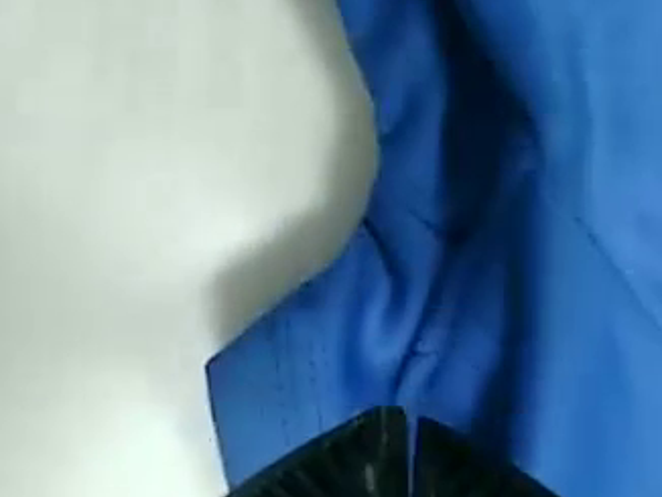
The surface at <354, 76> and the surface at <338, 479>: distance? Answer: roughly 0.07 m
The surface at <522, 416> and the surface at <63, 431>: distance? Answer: roughly 0.08 m
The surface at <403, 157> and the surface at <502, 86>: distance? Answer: roughly 0.02 m
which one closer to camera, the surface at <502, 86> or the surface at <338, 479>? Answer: the surface at <338, 479>
